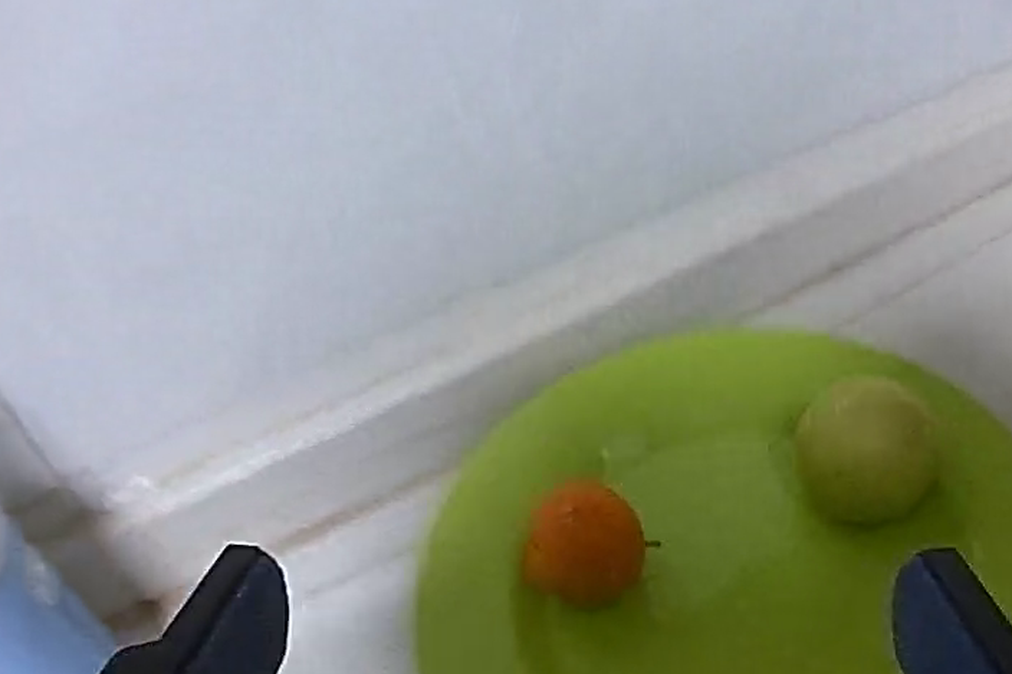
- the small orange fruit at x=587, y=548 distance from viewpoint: 0.26 meters.
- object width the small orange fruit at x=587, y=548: 0.04 meters.
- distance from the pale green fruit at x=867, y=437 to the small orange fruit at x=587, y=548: 0.10 meters.
